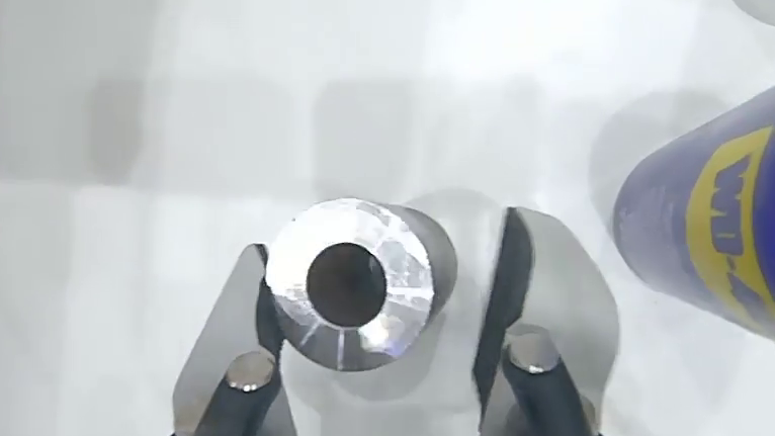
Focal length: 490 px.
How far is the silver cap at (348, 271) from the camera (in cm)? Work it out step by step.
Physical size ≈ 3.4 cm
Opposite edges: (288, 224), (422, 330)
Apparent size = √((422 - 288)² + (330 - 224)²) = 171 px
Distance from the camera = focal length · physical size / apparent size = 490 · 3.4 / 171 = 9.7 cm
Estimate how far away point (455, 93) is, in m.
0.150
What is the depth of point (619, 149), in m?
0.141
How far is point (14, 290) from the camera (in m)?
0.183
